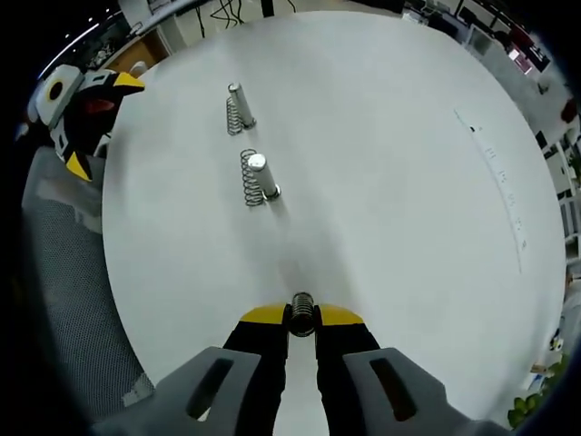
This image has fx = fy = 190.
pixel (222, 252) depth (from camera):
16.1 centimetres.
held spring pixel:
(301, 312)
